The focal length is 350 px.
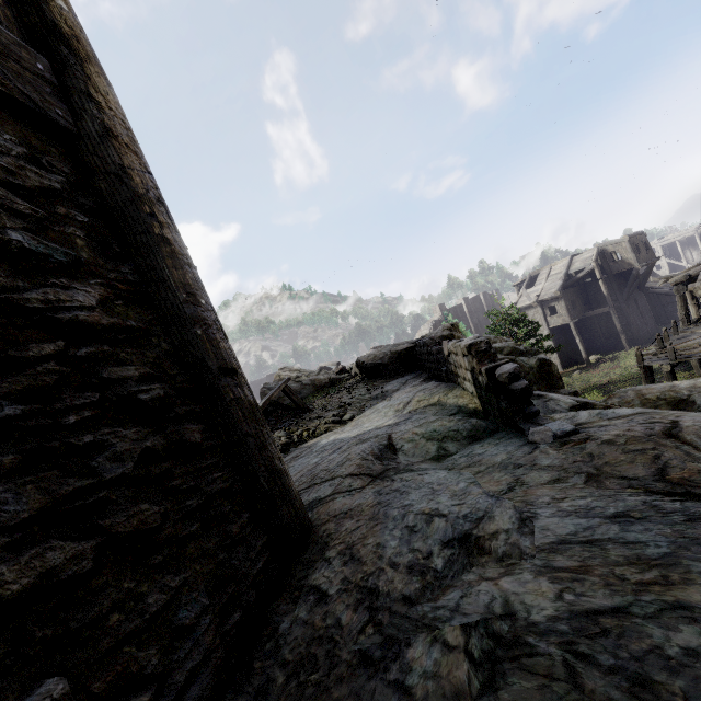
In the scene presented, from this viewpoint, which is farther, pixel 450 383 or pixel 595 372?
pixel 595 372

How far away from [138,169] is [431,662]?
2.65m

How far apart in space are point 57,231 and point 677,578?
2561mm

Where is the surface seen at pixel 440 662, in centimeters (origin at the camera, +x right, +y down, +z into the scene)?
(27, 93, 104)

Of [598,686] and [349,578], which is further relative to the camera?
[349,578]

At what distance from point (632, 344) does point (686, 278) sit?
18.0 meters

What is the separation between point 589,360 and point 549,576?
38029 millimetres

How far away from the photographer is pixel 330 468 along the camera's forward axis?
3213 mm

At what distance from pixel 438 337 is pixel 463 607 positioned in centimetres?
963

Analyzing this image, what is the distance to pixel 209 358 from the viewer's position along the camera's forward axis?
195 cm

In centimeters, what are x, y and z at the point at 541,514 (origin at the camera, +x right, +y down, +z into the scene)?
(87, 75, 159)

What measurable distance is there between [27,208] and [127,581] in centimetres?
147

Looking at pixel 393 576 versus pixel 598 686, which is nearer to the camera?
pixel 598 686

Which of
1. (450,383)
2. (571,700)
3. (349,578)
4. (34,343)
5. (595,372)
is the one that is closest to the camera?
(571,700)

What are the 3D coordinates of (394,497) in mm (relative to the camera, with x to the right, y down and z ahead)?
(277, 919, 2186)

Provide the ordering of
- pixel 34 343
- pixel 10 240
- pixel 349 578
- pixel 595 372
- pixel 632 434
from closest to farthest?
pixel 34 343 < pixel 10 240 < pixel 349 578 < pixel 632 434 < pixel 595 372

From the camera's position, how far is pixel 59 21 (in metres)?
1.94

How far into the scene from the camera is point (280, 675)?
48.5 inches

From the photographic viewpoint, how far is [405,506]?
2.01 meters

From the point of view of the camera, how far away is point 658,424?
196cm

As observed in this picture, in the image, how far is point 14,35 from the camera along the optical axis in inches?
65.3

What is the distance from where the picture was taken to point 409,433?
3.33 m

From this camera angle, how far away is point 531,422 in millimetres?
2635
